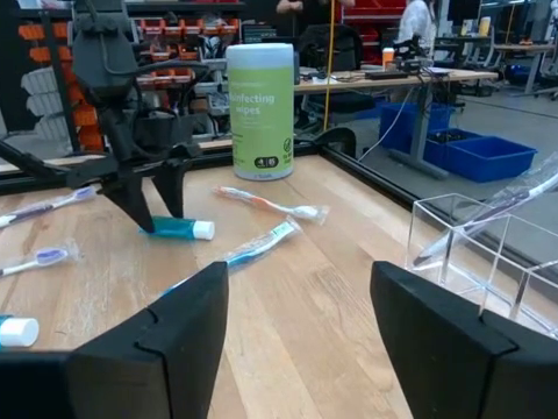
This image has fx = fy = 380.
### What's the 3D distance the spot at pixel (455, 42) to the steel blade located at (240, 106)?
steel blade not found

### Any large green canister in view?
yes

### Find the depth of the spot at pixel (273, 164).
around 637 mm

